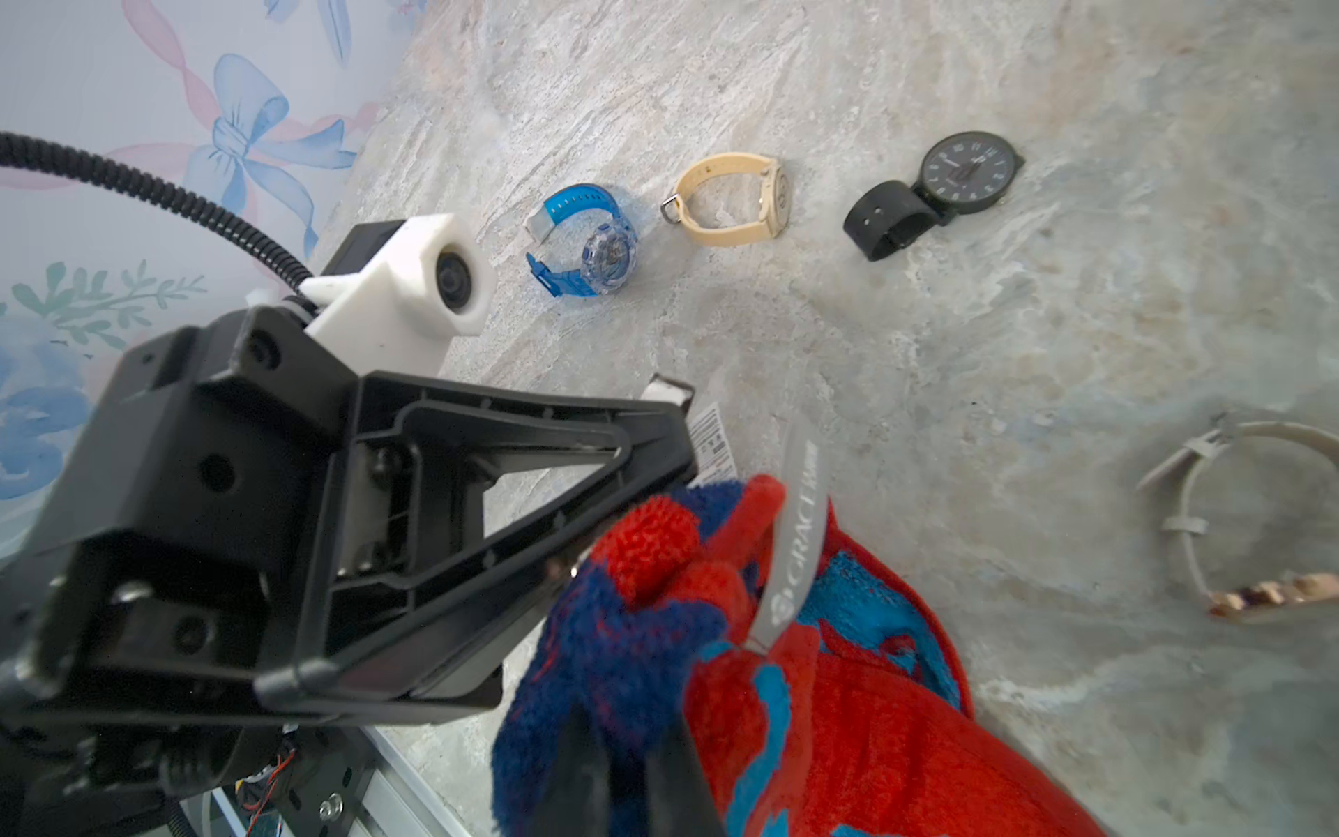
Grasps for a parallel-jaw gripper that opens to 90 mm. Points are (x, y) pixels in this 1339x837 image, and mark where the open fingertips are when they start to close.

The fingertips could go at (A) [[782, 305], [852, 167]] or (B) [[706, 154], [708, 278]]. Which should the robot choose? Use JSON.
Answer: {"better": "B", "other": "misses"}

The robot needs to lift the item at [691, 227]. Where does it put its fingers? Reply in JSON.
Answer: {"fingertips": [[695, 276], [773, 142]]}

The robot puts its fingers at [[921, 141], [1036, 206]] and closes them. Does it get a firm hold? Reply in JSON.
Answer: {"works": true}

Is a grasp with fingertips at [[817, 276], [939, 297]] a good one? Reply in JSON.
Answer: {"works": false, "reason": "slips"}

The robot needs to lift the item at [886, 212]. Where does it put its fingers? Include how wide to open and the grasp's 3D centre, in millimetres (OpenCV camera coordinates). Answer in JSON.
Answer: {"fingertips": [[849, 265], [999, 126]], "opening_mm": 90, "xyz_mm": [141, -103, 235]}

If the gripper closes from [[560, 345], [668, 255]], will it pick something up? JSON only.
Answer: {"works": false, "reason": "slips"}

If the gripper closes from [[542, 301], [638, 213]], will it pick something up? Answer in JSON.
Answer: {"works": true}

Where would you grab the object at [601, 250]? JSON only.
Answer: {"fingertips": [[534, 294], [630, 197]]}

